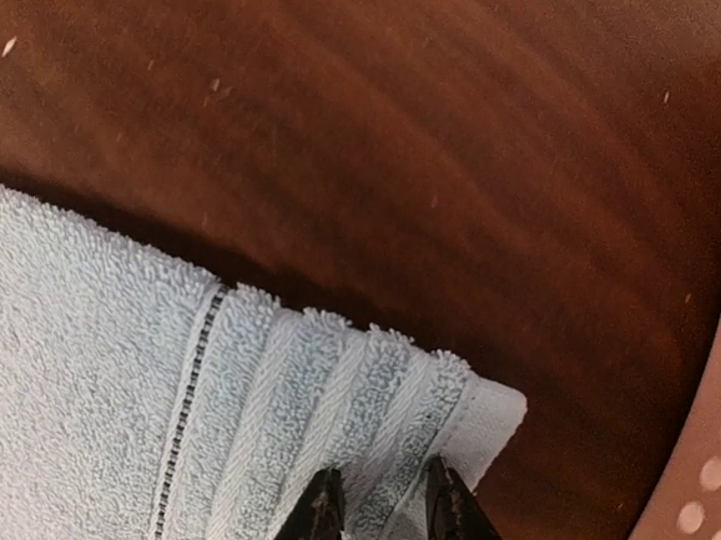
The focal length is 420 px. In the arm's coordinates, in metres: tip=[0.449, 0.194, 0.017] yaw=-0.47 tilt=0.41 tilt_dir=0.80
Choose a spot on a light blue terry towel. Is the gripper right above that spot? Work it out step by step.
Light blue terry towel: pixel (162, 408)
Spot straight below the gripper: (387, 488)
Error right in the picture ≈ -0.050 m
Error up in the picture ≈ 0.024 m
Picture right, in the arm's axes = (cos(yaw), sin(yaw)) = (cos(-0.47), sin(-0.47)) = (0.892, -0.453)
Picture up, in the arm's axes = (-sin(yaw), cos(yaw)) = (0.453, 0.892)
Move = error right * picture right + error up * picture up = -0.050 * (0.892, -0.453) + 0.024 * (0.453, 0.892) = (-0.034, 0.044) m
New position = tip + move = (0.449, 0.194) + (-0.034, 0.044) = (0.415, 0.238) m
Distance to move = sqrt((-0.034)^2 + 0.044^2) = 0.056 m
Lined up (within 0.02 m)? 0.056 >= 0.02, so no
